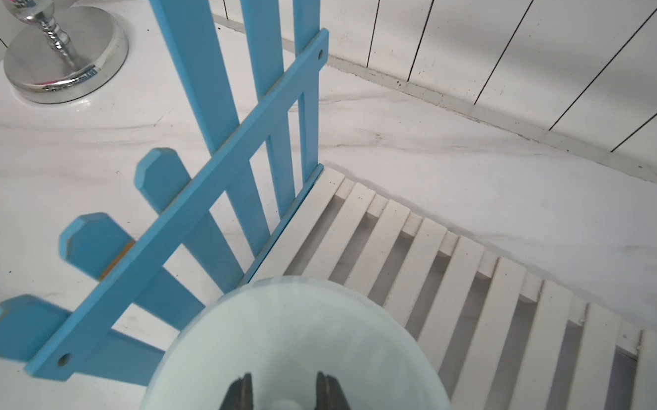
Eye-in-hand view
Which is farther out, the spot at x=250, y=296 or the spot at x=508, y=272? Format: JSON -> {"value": "spot at x=508, y=272"}
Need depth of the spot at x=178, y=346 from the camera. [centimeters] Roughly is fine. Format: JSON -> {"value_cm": 11}
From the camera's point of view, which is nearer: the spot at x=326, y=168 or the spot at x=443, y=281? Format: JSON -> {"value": "spot at x=443, y=281"}
